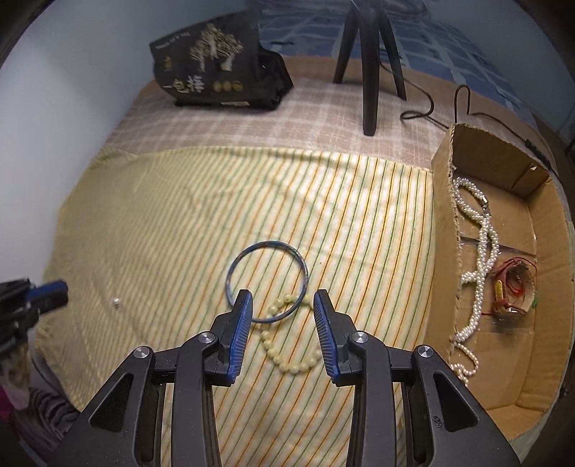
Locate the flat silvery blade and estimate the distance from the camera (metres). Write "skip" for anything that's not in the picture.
skip
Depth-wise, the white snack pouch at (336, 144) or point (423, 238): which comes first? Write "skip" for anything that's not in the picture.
skip
